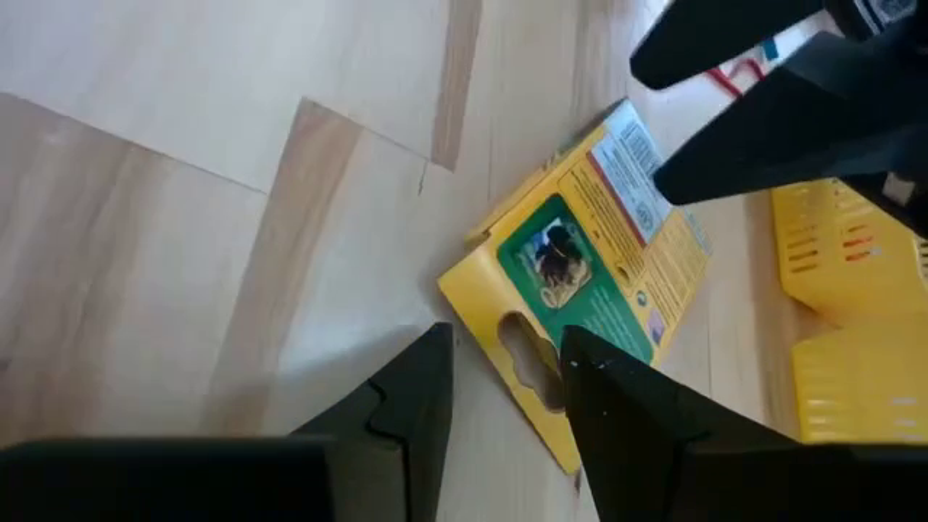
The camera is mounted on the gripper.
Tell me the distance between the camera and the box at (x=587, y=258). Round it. Roughly 5in
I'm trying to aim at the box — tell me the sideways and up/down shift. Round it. Right: 1in; up: 0in
